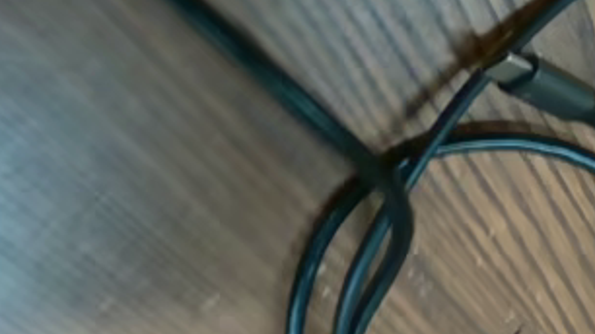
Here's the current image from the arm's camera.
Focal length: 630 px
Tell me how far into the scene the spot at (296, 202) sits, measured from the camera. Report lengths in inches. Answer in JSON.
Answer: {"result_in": 5.9}
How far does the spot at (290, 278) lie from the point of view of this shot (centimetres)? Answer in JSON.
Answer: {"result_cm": 15.8}
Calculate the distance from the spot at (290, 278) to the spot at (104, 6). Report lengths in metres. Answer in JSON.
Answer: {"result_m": 0.076}
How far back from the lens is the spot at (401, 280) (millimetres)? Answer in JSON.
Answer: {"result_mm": 165}
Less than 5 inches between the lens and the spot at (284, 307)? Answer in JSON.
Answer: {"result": false}
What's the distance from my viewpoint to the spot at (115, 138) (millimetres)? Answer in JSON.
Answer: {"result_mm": 134}
